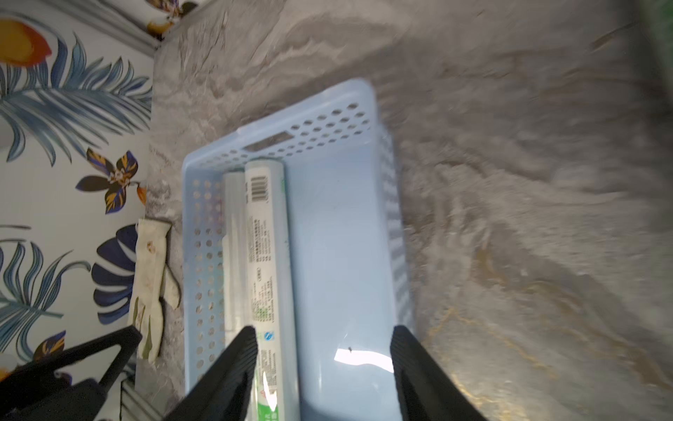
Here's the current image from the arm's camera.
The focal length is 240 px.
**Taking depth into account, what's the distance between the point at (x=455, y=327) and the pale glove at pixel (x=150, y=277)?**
535 mm.

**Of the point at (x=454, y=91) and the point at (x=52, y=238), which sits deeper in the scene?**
The point at (x=52, y=238).

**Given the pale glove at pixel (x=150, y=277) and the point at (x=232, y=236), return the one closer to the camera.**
The point at (x=232, y=236).

